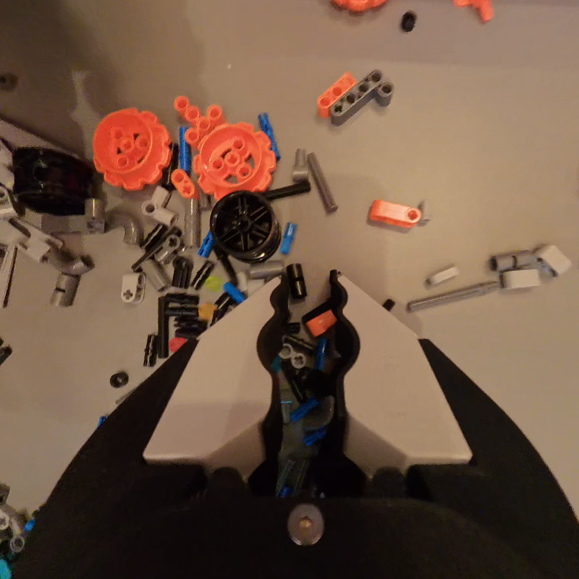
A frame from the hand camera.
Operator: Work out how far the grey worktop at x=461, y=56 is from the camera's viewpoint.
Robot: 16.2 cm.
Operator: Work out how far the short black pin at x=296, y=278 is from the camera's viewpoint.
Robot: 15.4 cm.
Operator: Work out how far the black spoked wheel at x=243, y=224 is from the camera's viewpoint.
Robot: 15.0 cm.
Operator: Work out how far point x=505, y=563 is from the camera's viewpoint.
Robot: 4.1 cm.
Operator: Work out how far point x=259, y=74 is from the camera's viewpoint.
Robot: 17.5 cm.
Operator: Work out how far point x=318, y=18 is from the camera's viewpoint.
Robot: 17.4 cm.
